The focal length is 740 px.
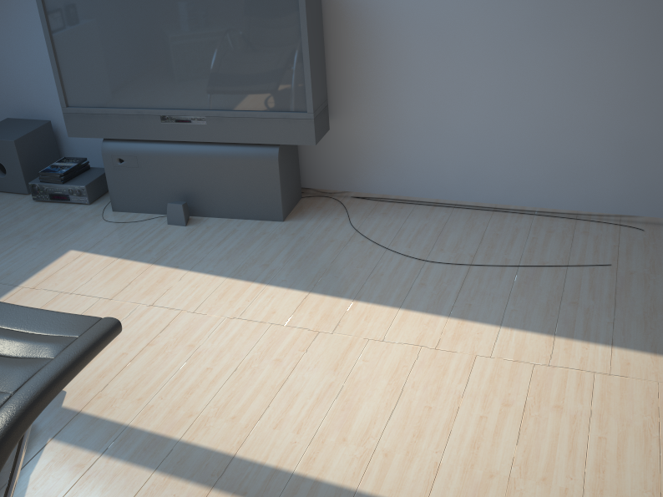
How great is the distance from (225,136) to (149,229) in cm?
76

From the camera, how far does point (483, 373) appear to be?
314 cm

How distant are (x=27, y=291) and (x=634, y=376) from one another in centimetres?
311

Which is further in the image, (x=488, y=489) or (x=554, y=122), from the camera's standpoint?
(x=554, y=122)

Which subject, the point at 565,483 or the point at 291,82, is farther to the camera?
the point at 291,82

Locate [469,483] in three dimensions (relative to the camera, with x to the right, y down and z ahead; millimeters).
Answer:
(487, 827, 2575)

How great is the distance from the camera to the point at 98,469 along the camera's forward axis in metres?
2.76

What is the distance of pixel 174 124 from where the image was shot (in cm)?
463

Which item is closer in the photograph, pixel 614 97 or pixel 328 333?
pixel 328 333

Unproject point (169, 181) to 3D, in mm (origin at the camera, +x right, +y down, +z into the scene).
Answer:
(-1041, -427, 4787)

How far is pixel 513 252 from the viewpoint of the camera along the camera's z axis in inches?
162

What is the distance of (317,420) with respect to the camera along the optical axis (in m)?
2.93

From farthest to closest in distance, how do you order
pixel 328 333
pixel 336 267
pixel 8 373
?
pixel 336 267 → pixel 328 333 → pixel 8 373

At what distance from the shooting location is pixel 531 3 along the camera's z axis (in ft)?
13.3

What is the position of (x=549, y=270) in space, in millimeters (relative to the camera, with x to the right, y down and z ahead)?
(1162, 116, 3916)

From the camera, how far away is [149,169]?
15.7 feet

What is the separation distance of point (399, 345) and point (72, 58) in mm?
2801

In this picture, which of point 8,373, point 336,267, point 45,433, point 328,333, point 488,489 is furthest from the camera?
point 336,267

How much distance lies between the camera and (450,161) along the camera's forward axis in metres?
4.62

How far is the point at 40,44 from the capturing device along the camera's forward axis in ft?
17.5

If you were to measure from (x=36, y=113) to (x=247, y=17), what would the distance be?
224cm

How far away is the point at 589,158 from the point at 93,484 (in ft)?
10.5

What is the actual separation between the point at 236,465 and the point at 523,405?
115 centimetres
